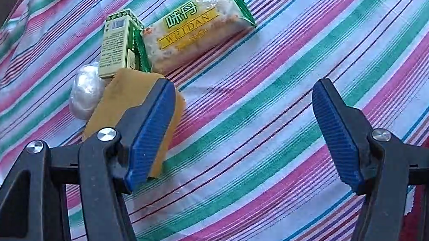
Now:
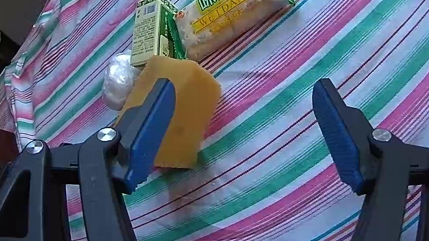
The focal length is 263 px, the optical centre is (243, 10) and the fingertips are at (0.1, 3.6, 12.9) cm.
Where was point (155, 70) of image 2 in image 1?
[125, 81]
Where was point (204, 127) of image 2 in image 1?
[169, 138]
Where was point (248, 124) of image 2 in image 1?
[210, 136]
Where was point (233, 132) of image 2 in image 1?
[197, 143]
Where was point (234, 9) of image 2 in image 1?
[199, 28]
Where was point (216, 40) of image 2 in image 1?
[181, 57]
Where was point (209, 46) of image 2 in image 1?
[174, 62]
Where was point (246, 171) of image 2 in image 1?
[209, 180]
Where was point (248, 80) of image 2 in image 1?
[210, 95]
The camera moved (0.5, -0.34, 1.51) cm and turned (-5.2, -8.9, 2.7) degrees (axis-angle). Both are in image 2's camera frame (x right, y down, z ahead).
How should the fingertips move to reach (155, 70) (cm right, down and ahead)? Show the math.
In image 1: (125, 81)
Lens distortion: too large to triangulate
Estimated depth ~ 18.6 cm
Right of the camera ~ -6.5 cm
Down from the camera ~ 4.4 cm
Offset = (right, down, depth) - fingertips = (-6.5, 4.4, 18.6) - (0.1, 3.6, 12.9) = (-6.6, 0.8, 5.7) cm
Between the fingers? no
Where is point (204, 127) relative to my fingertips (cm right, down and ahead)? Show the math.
In image 1: (169, 138)
Lens distortion: too large to triangulate
Estimated depth ~ 18.3 cm
Right of the camera ~ -2.9 cm
Down from the camera ~ 8.8 cm
Offset = (right, down, depth) - fingertips = (-2.9, 8.8, 18.3) - (0.1, 3.6, 12.9) = (-3.0, 5.2, 5.4) cm
Between the fingers? no
